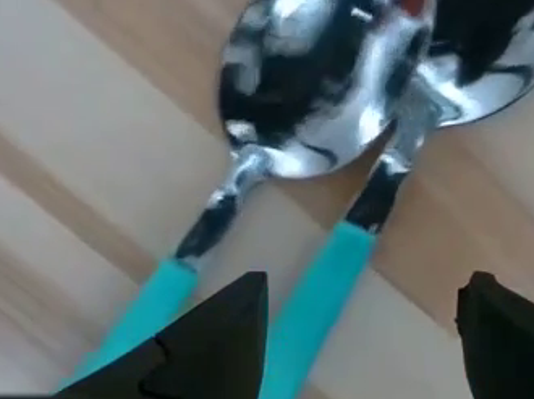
A caption banner slides in from one edge of the photo. From which edge, top or bottom, must it come to cover the silver spoon located at column 327, row 44 before the teal-and-white handle located at column 298, row 331?
A. bottom B. top
Answer: B.
When handing tools across in bottom-to-top image order, which of the silver spoon located at column 327, row 44 or the teal-and-white handle located at column 298, row 331 passes over last?
A. the silver spoon B. the teal-and-white handle
Answer: A.
